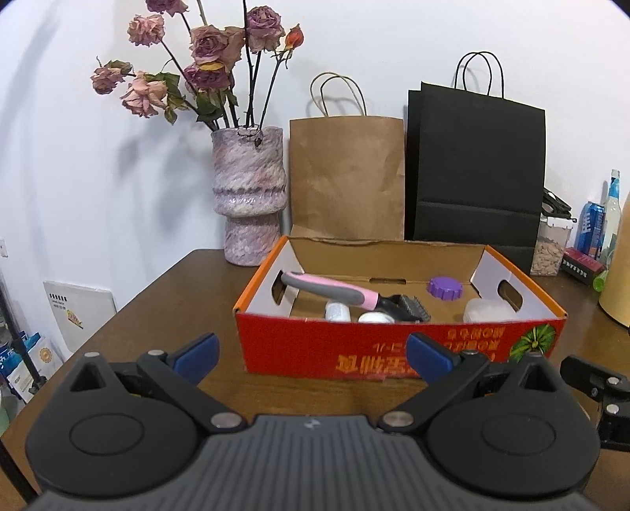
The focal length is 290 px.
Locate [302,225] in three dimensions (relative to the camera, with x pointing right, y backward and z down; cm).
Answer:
(-2.0, -53.6, -6.7)

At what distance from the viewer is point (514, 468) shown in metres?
0.036

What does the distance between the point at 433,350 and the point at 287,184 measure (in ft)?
1.561

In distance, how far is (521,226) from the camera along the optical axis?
0.424 m

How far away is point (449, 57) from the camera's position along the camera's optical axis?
427 mm

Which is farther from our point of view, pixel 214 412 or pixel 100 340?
pixel 100 340

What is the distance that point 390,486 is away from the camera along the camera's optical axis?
0.039 m

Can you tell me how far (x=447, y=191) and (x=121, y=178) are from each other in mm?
713

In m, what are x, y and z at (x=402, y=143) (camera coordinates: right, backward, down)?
(0.153, -0.461, -0.205)

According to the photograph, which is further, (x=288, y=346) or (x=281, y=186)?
(x=281, y=186)

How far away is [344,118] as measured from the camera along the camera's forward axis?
0.460 metres

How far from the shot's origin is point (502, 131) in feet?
1.247

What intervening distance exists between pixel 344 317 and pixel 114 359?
0.263m

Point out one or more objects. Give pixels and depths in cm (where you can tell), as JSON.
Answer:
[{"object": "white tube", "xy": [336, 313]}, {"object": "black paper bag", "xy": [476, 173], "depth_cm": 41.2}, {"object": "round white cap", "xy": [375, 317]}, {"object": "frosted plastic container", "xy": [488, 309], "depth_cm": 29.4}, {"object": "purple lid", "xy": [444, 288], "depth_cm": 39.3}, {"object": "brown paper bag", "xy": [346, 177], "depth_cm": 48.3}]

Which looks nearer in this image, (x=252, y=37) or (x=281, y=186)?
(x=252, y=37)

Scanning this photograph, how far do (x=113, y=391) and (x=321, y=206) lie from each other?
47.2 centimetres

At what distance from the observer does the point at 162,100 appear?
1.211 ft

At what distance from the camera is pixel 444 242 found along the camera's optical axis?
454 millimetres
